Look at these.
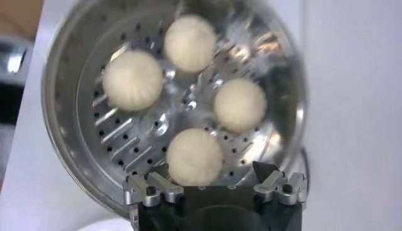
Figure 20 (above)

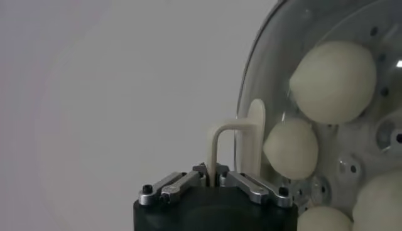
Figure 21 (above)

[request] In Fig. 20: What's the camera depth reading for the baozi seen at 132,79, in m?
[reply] Roughly 0.245 meters from the viewpoint.
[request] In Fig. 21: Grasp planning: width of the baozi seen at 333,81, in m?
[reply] Looks like 0.072 meters.
